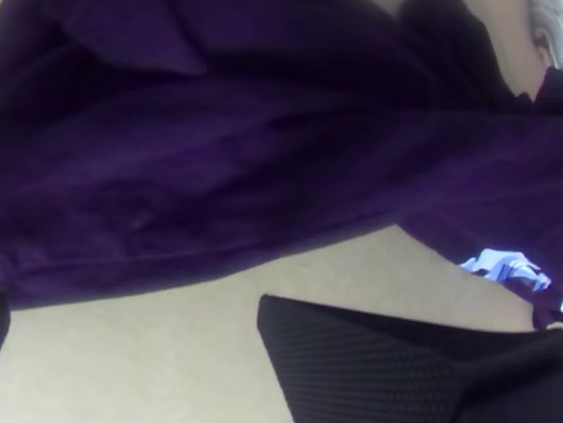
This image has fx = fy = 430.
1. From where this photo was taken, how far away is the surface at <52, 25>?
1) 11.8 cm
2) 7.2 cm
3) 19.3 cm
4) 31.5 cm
1
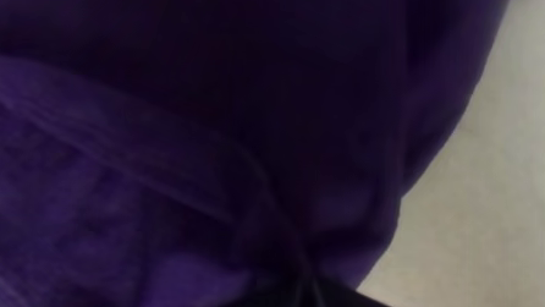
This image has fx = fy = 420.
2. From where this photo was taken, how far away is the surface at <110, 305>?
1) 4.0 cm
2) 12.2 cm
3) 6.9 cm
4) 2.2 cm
2
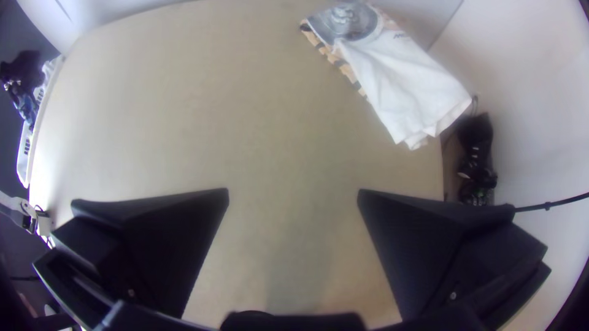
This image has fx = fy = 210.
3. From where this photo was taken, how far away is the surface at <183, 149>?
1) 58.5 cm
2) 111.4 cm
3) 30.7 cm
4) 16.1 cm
3
